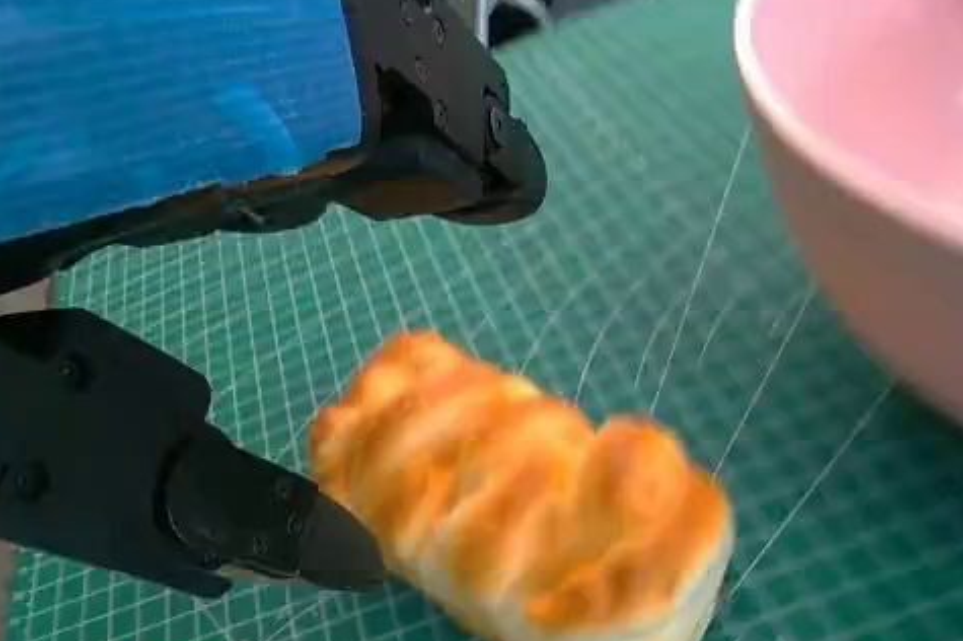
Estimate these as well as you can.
I'd like the real length of the loaf @ (574, 542), please.
a) 6.7 inches
b) 4.0 inches
Answer: b
Does the width of the loaf @ (574, 542) exceed 1 inch?
a) No
b) Yes
Answer: b
the depth at the loaf @ (574, 542)?
a) 2.2 inches
b) 6.7 inches
c) 3.9 inches
Answer: b
